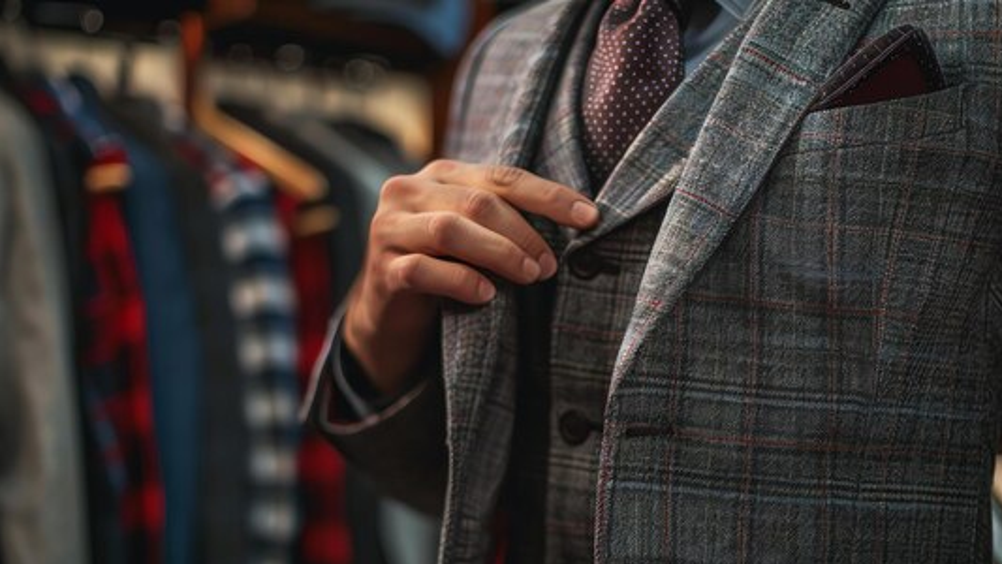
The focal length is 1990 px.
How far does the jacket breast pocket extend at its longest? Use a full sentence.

The actual length of the jacket breast pocket is close to 9.5 cm.

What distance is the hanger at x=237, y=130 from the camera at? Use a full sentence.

Judging by eye, the hanger at x=237, y=130 is 231.6 cm from the camera.

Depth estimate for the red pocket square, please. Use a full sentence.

The estimated depth of the red pocket square from the camera is 112.5 cm.

